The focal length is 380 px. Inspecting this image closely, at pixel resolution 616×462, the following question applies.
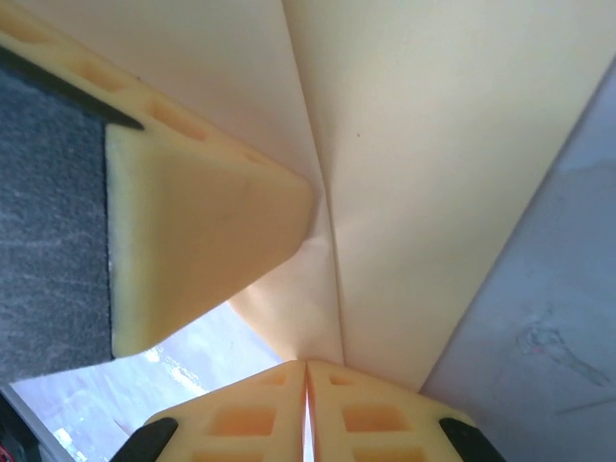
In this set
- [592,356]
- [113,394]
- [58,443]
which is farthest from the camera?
[58,443]

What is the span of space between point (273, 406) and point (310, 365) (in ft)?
0.059

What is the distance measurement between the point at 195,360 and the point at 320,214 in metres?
0.076

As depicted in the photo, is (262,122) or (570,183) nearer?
(570,183)

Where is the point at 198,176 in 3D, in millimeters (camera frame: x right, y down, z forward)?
(-13, -7, 43)

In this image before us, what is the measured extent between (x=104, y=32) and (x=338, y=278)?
0.288 ft

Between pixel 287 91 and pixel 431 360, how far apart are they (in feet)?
0.192

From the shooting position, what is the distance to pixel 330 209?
0.076 metres

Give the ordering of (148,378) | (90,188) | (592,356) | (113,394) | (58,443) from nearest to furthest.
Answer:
(90,188) → (592,356) → (148,378) → (113,394) → (58,443)

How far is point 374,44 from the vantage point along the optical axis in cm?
6.1

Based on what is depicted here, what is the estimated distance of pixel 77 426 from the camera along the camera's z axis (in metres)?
0.221

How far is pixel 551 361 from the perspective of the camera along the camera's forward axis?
6.1cm

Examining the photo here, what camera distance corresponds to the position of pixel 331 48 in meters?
0.065

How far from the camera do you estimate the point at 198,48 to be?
81 millimetres

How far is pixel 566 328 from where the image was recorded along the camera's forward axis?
0.058 m

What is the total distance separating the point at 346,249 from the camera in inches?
3.01

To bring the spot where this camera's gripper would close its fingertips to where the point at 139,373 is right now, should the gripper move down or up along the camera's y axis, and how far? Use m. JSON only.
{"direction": "down", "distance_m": 0.021}

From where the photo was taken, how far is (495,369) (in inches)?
2.62

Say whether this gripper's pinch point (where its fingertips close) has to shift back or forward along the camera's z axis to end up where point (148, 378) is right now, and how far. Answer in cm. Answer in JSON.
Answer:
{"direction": "forward", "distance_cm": 5.4}

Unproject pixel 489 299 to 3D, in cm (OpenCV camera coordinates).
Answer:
(3.1, 1.1, 6.3)

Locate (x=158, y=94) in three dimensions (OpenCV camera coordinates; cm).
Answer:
(-2.5, -2.3, 6.3)

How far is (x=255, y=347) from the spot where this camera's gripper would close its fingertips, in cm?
1.9

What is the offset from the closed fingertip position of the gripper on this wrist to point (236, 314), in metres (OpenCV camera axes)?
(-0.020, -0.014, 0.010)

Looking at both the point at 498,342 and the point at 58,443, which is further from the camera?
the point at 58,443

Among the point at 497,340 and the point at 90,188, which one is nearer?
the point at 90,188

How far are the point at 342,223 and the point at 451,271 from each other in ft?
0.073
